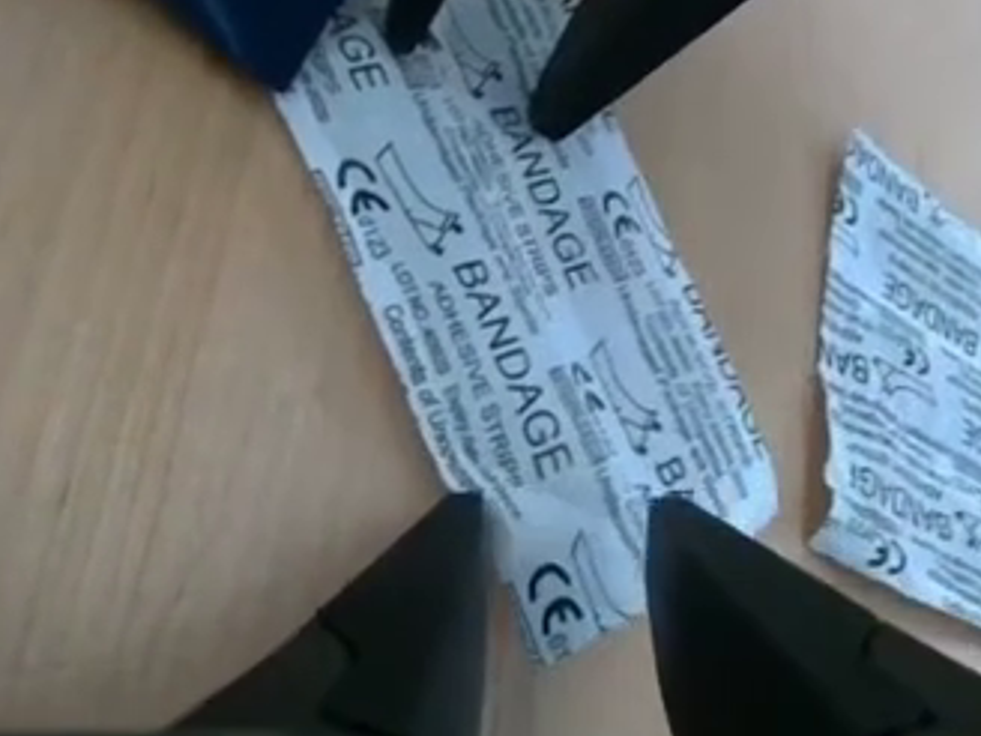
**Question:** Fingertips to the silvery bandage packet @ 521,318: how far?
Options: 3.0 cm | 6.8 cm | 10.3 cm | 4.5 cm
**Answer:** 3.0 cm

